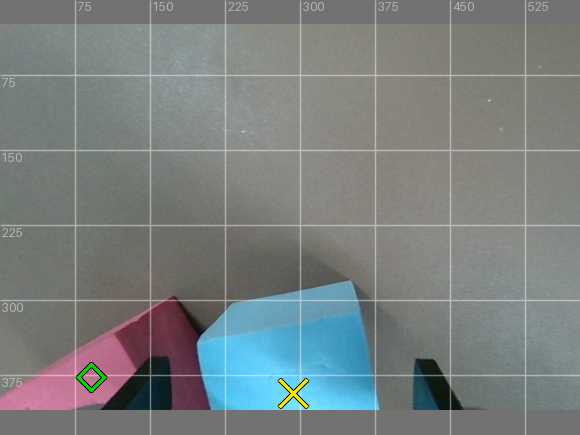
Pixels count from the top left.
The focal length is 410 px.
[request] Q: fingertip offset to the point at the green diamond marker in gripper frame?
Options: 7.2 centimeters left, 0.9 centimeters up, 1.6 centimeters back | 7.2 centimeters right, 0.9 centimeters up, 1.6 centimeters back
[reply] 7.2 centimeters left, 0.9 centimeters up, 1.6 centimeters back
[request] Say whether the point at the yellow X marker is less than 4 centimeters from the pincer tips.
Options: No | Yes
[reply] Yes
